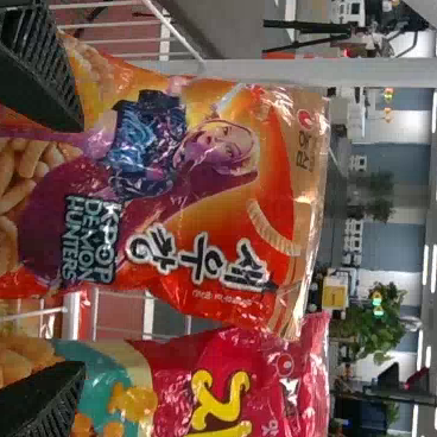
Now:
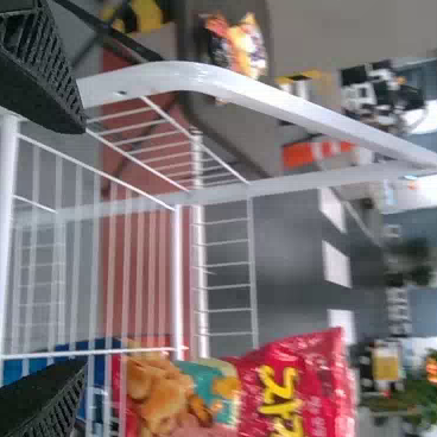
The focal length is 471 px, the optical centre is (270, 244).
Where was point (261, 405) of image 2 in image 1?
[188, 432]
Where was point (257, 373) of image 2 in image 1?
[187, 382]
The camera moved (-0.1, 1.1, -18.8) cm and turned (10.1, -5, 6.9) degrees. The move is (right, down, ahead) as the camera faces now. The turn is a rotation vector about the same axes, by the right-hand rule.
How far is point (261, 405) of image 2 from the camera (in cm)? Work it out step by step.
In image 1: (188, 432)
Lens distortion: small
With the camera's turn undone = (188, 432) rotated by (-10.1, 5, -6.9) degrees = (254, 541)
Disparity in y = 541 - 405 = 136 px
Pixels from centre = 541 - 244 = 297 px
Depth = (focal length * move down - pixels from centre * move ahead) / disparity = (471 * 1.1 - 297 * (-18.8)) / 136 = (518.1 - (-5583.6)) / 136 = 6101.7 / 136 = 44.9 cm
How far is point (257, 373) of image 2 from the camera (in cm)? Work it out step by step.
In image 1: (187, 382)
Lens distortion: small
With the camera's turn undone = (187, 382) rotated by (-10.1, 5, -6.9) degrees = (248, 483)
Disparity in y = 483 - 373 = 110 px
Pixels from centre = 483 - 244 = 239 px
Depth = (focal length * move down - pixels from centre * move ahead) / disparity = (471 * 1.1 - 239 * (-18.8)) / 110 = (518.1 - (-4493.2)) / 110 = 5011.3 / 110 = 45.6 cm
